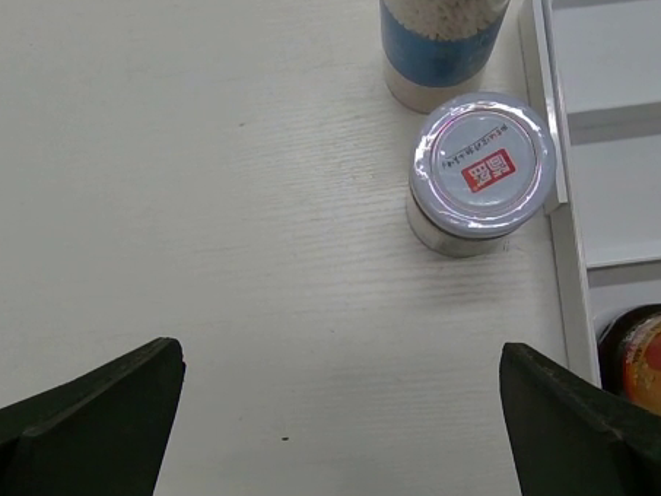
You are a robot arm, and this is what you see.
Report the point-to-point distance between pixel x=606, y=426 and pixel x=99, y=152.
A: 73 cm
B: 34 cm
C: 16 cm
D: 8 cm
B: 34 cm
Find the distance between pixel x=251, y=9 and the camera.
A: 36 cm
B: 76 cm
A: 36 cm
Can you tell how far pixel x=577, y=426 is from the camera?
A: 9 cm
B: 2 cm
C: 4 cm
A: 9 cm
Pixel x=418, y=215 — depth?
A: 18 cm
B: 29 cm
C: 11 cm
B: 29 cm
